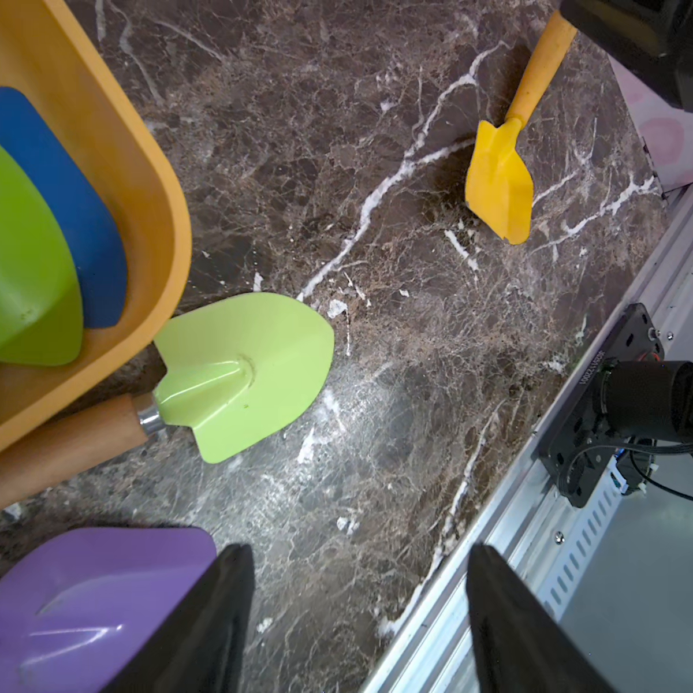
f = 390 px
Where's the yellow shovel at pixel 500,183 relative to the claw, left or right?
Right
What is the distance between the camera and the light green shovel at pixel 246,352?
204 millimeters
Quick one: lateral offset from the jaws to the light green shovel at pixel 246,352?
Left: 59 millimeters
How far must the end effector move forward until its tips are level with the yellow shovel at pixel 500,183?
259 millimeters
